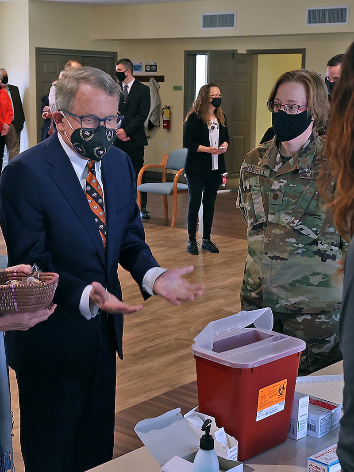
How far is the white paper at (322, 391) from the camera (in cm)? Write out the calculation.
Edge pixels: (295, 385), (343, 389)
Actual size ~ 13.9 cm
Size in the image = sqrt((343 - 295)**2 + (389 - 385)**2) = 48 px
Focal length ~ 650 px
Distance = focal length * actual size / size in the image = 650 * 13.9 / 48 = 188.2 cm
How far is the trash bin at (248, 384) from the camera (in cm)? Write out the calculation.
Edge pixels: (243, 311), (243, 461)
Actual size ~ 36.8 cm
Size in the image = 461 - 311 = 150 px
Distance = focal length * actual size / size in the image = 650 * 36.8 / 150 = 159.5 cm
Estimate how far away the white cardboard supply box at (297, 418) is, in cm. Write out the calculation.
Edge pixels: (303, 393), (296, 440)
Actual size ~ 12.1 cm
Size in the image = sqrt((303 - 296)**2 + (440 - 393)**2) = 48 px
Distance = focal length * actual size / size in the image = 650 * 12.1 / 48 = 163.9 cm
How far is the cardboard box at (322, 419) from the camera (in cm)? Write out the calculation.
Edge pixels: (316, 397), (316, 438)
Actual size ~ 10.6 cm
Size in the image = 438 - 397 = 41 px
Distance = focal length * actual size / size in the image = 650 * 10.6 / 41 = 168.0 cm
